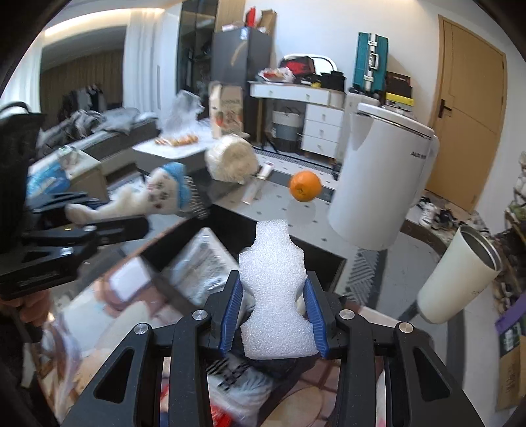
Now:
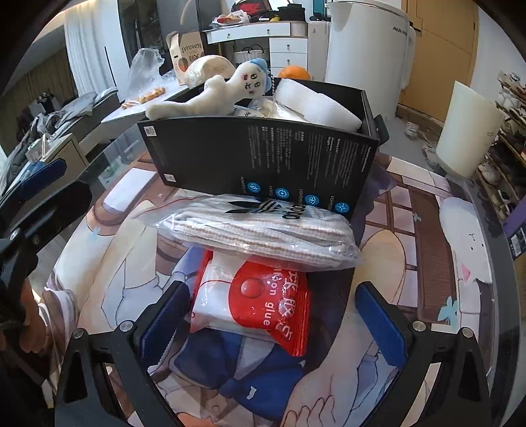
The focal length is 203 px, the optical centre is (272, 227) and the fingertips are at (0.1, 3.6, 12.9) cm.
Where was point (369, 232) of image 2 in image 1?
[296, 387]
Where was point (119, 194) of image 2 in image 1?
[123, 279]
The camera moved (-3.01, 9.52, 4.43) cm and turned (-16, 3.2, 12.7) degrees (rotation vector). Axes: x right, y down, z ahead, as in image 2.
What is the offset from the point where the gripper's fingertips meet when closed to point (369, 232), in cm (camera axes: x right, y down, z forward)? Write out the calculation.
In image 1: (296, 387)
Lens distortion: too large to triangulate
Depth by eye ≈ 14.1 cm
Right of the camera ≈ 7.3 cm
Down from the camera ≈ 0.4 cm
From the fingertips = (right, down, depth) - fingertips = (7.3, 0.4, 14.1) - (0.1, 3.6, 12.9) = (7.2, -3.2, 1.2) cm
Between the fingers? no
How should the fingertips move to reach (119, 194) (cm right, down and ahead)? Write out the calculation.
In image 1: (123, 279)
Lens distortion: too large to triangulate
Depth by eye ≈ 17.8 cm
Right of the camera ≈ -17.5 cm
Down from the camera ≈ -3.8 cm
From the fingertips = (right, down, depth) - fingertips = (-17.5, -3.8, 17.8) - (0.1, 3.6, 12.9) = (-17.6, -7.4, 4.9) cm
Between the fingers? no
